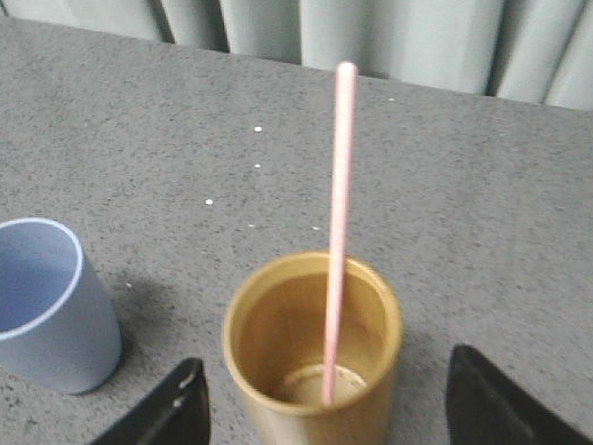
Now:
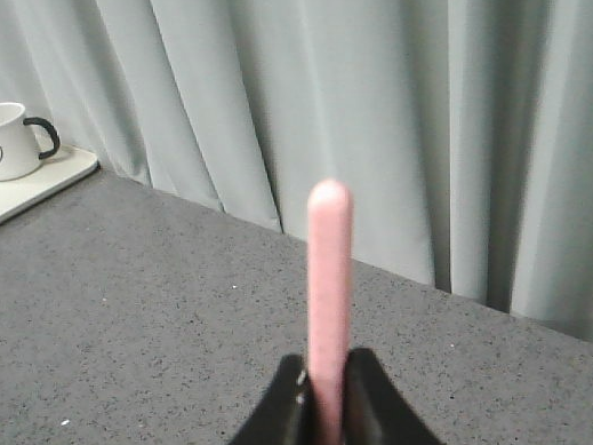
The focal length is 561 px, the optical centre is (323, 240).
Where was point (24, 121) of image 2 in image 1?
out of view
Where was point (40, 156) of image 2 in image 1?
out of view
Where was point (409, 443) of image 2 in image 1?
on the gripper
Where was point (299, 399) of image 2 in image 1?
on the gripper
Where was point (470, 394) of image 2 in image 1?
[187, 115]
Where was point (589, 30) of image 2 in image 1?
out of view
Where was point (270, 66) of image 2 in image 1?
out of view
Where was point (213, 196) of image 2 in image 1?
out of view
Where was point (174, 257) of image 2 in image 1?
out of view
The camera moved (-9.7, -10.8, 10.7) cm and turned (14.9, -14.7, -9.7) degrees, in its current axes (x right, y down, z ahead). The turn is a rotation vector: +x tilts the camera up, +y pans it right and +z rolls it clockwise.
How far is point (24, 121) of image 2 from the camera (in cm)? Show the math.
Same point in image 1: out of view, so can't triangulate
Estimated depth ≈ 81.7 cm
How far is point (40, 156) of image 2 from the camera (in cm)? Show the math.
Same point in image 1: out of view, so can't triangulate
Estimated depth ≈ 84.8 cm
